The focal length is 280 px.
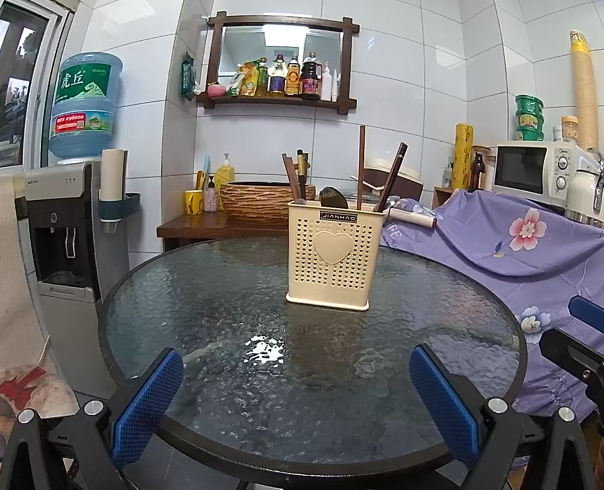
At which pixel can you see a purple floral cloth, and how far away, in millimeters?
(528, 252), 694 millimeters

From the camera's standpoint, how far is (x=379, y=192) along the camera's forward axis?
1.075 m

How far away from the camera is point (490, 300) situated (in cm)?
48.4

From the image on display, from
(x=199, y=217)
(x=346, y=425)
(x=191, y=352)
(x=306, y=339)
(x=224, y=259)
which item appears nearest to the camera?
(x=346, y=425)

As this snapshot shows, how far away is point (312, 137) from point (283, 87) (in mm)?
288

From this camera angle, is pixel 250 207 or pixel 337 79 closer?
pixel 250 207

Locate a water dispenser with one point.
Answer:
(67,233)

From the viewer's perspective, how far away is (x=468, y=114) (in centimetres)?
130.9

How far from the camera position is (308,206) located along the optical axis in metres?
0.398

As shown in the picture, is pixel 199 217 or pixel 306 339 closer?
pixel 306 339

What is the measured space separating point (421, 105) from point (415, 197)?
571 millimetres

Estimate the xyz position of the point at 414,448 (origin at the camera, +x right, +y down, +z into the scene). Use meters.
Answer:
(0.097, 0.169, 0.178)

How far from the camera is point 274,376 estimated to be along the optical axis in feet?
0.892

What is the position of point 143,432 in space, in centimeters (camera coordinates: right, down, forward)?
(-5.3, 6.1, 6.8)

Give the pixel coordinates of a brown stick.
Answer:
[361,166]

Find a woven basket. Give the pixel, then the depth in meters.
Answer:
(256,199), 0.966 meters

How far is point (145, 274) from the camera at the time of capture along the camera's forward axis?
0.505m

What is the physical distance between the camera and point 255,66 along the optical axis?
1.139 metres

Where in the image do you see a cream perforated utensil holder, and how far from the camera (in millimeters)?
[331, 256], 413 millimeters

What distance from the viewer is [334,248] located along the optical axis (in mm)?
409

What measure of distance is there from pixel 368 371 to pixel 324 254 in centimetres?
18.4

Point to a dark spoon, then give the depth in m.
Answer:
(333, 196), 0.391 m

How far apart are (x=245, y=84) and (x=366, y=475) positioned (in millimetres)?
1401
